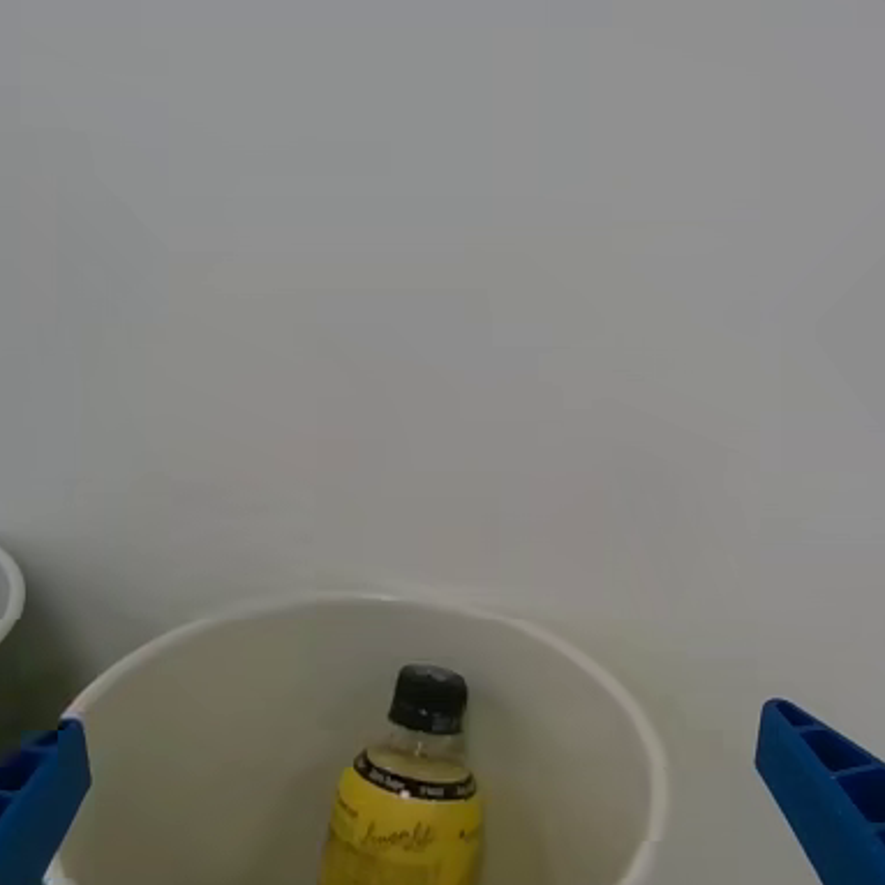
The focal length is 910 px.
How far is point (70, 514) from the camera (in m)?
0.431
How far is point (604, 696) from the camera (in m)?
0.343
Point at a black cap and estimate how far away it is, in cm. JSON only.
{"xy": [421, 698], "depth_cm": 34.8}
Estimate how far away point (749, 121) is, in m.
0.303
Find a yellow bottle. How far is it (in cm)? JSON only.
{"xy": [403, 849], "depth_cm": 32.8}
